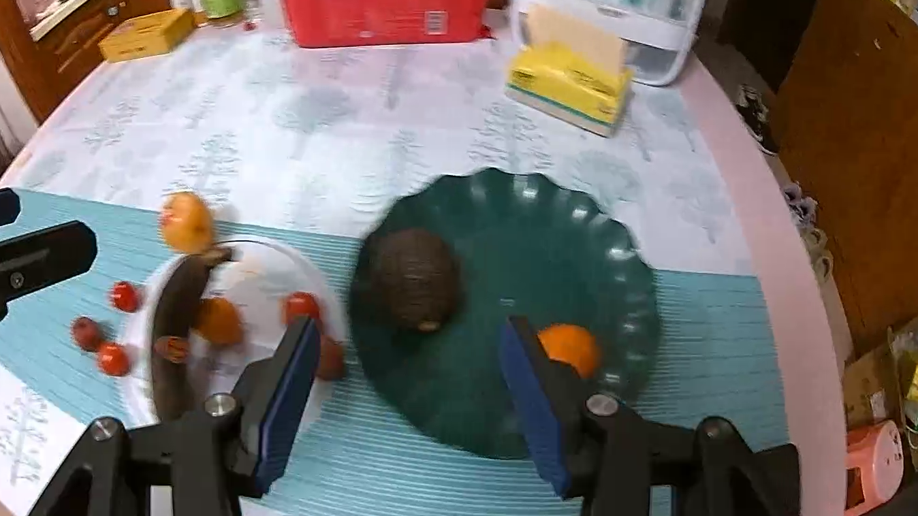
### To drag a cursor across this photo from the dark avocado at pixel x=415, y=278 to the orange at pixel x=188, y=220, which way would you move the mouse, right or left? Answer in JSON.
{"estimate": "left"}

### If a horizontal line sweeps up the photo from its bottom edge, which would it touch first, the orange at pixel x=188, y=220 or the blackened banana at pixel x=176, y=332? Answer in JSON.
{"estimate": "the blackened banana"}

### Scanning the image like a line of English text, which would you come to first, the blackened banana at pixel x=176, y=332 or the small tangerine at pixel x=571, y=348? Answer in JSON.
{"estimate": "the blackened banana"}

